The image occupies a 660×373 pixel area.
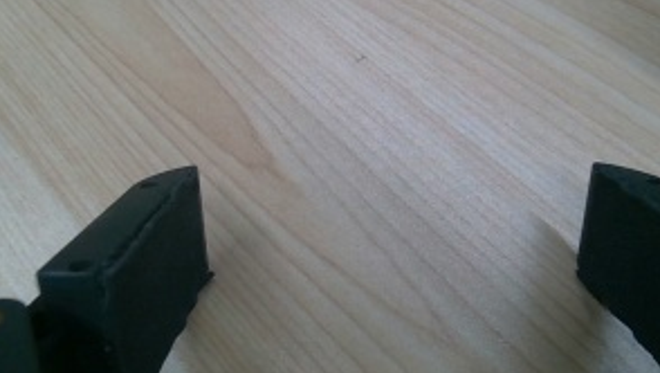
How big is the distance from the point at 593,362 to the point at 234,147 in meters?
0.087

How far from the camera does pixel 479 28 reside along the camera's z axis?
0.423 ft

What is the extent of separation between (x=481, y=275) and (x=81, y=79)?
10.9 cm

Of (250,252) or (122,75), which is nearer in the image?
(250,252)

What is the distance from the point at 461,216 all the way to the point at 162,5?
0.330 feet

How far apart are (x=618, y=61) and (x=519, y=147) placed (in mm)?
40

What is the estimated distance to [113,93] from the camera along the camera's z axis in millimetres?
124

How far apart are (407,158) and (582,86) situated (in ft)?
0.164

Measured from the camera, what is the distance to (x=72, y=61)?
0.129m

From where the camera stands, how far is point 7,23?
136 millimetres

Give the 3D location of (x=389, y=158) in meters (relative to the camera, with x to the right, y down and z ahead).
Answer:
(0.014, -0.007, 0.113)

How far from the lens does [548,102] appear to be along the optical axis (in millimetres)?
118

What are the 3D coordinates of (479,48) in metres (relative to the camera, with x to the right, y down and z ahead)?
(0.040, -0.037, 0.126)

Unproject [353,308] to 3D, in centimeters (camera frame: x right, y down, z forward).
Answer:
(0.5, 2.4, 9.8)

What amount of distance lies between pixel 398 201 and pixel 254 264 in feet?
0.110

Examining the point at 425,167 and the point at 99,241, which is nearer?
the point at 99,241

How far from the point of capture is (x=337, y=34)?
0.130 m

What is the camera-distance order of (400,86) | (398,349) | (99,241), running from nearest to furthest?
1. (99,241)
2. (398,349)
3. (400,86)

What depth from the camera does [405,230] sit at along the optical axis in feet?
0.344

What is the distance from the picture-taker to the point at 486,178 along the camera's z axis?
10.9 centimetres

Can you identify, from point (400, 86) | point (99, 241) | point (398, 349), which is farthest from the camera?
point (400, 86)

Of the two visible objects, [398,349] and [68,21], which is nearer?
[398,349]

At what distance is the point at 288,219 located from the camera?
0.352 ft
